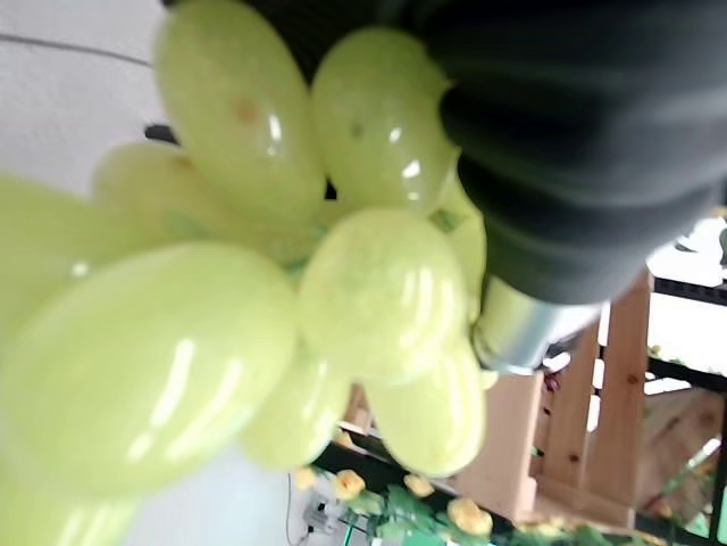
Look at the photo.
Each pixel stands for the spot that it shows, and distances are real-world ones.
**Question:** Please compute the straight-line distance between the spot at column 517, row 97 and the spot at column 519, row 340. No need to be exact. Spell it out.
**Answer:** Five centimetres

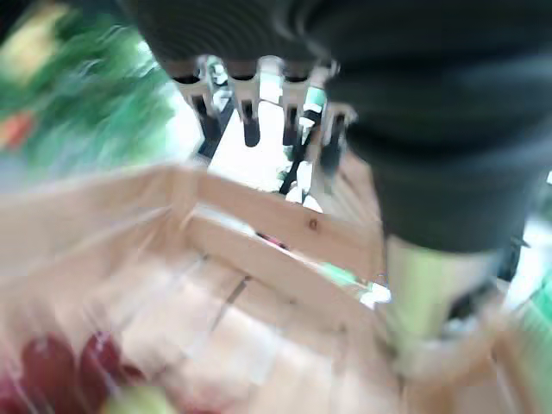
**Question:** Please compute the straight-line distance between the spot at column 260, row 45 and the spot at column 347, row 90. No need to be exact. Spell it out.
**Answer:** Three centimetres

